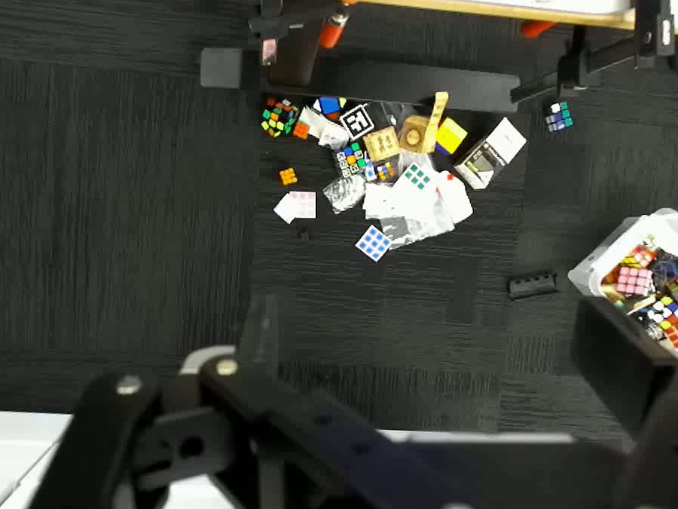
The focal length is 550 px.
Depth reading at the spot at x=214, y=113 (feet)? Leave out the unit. 4.0
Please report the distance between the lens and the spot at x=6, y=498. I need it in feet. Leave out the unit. 2.6
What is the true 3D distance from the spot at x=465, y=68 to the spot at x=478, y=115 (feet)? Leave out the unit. 0.4
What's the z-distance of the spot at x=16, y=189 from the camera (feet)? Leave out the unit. 3.9
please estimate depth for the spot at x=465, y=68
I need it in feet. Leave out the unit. 4.1
